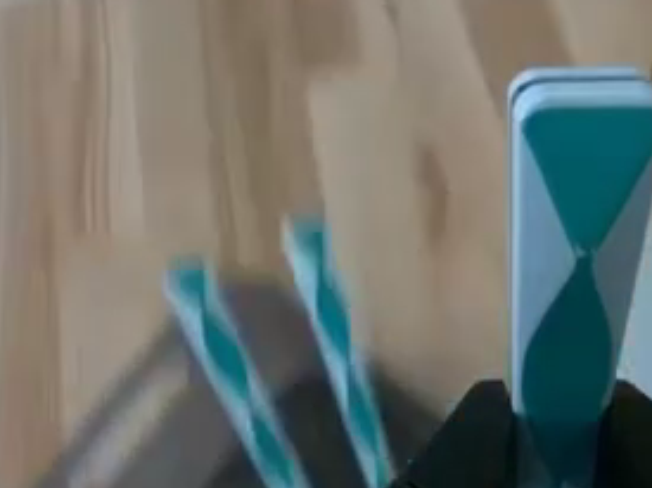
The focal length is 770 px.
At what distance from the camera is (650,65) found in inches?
13.46

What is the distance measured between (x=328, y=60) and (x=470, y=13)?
0.07 m

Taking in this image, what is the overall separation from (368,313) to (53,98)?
21.2cm

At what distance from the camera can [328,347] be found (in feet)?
1.09

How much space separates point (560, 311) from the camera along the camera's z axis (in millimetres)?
79

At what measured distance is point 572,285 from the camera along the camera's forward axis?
0.08 m

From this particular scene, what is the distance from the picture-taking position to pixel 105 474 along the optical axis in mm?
341

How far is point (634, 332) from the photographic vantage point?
0.965 feet

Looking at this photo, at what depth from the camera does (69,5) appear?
0.46 metres

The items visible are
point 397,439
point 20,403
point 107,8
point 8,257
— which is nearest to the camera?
point 397,439

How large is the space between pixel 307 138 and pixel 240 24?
3.24 inches

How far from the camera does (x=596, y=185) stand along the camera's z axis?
0.235 feet

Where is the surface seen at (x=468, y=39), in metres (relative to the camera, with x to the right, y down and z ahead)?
(0.070, -0.101, 0.377)

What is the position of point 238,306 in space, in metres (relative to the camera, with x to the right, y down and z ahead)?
(-0.037, 0.028, 0.354)

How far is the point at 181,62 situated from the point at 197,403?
180mm

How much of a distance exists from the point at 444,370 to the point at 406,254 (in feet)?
0.18

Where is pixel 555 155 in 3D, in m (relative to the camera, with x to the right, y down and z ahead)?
(0.022, -0.009, 0.071)

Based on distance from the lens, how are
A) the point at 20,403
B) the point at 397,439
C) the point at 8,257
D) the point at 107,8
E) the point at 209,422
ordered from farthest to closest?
the point at 107,8, the point at 8,257, the point at 20,403, the point at 209,422, the point at 397,439

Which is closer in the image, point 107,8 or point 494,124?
point 494,124

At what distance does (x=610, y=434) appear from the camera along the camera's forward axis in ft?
0.27

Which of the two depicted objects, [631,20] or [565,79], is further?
[631,20]

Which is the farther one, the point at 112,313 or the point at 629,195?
the point at 112,313

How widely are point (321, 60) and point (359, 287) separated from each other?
0.12 metres
